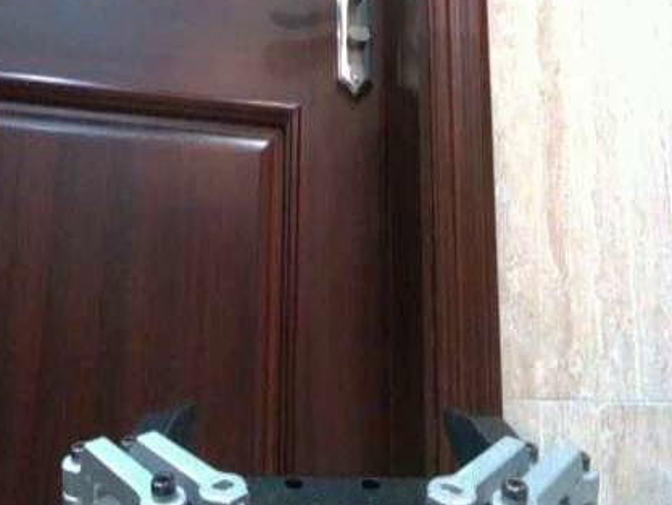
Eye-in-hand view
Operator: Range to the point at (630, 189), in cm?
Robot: 64.0 cm or so.
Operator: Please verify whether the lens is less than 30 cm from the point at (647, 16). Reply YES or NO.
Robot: NO
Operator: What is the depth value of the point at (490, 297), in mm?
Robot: 559 mm or so.
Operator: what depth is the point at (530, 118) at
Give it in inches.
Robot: The camera is 24.5 in from the point at (530, 118).
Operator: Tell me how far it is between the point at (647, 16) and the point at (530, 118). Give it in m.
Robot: They're about 0.203 m apart.
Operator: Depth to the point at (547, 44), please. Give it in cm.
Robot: Maybe 64.1 cm.
